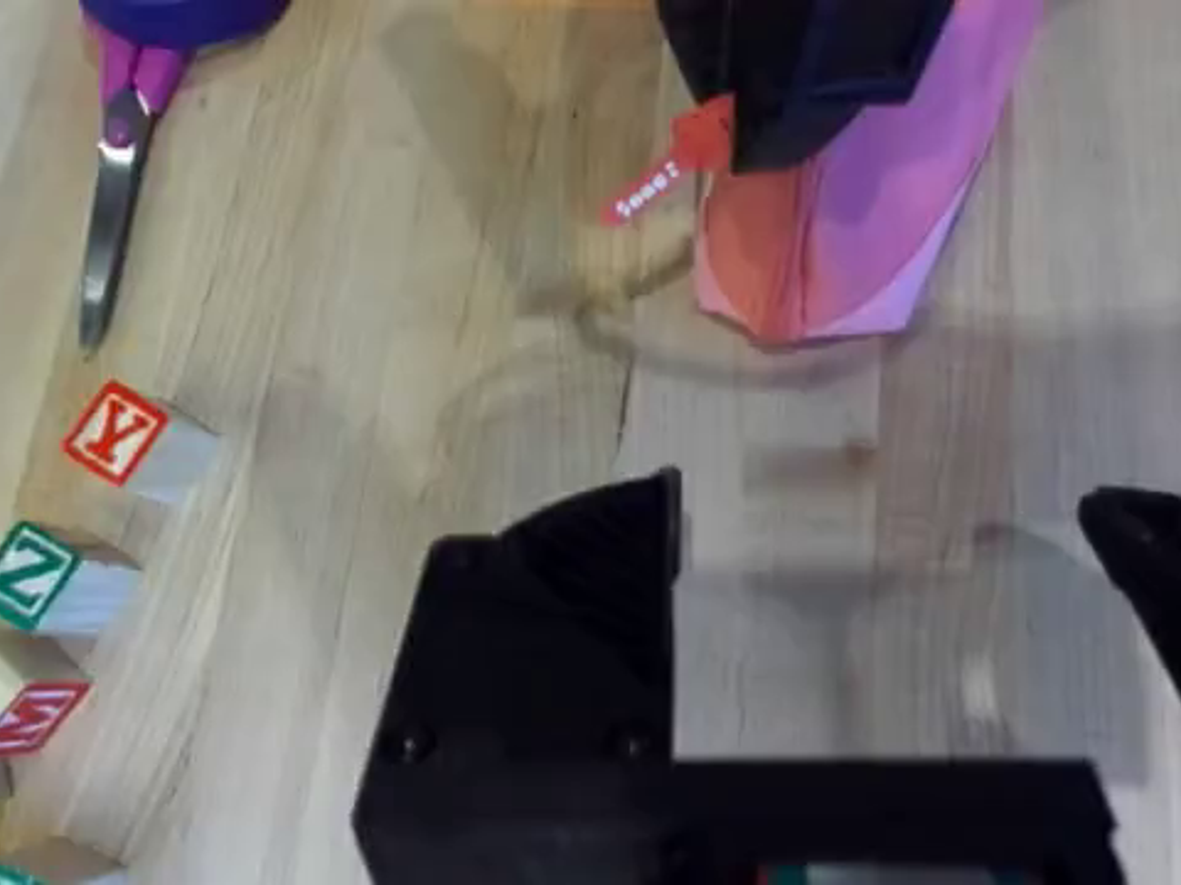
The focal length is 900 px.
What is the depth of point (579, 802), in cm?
11.0
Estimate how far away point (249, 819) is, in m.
0.30
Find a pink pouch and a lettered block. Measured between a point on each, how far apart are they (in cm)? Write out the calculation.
Pink pouch: pixel (823, 232), depth ~ 26.9 cm
Lettered block: pixel (139, 443), depth ~ 30.5 cm
Gap in the image plane ~ 23.6 cm
Depth gap = 30.5 - 26.9 = 3.6 cm
Distance = sqrt(gap in the image plane**2 + depth gap**2) = sqrt(23.6**2 + 3.6**2) = 23.9 cm
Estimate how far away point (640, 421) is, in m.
0.32
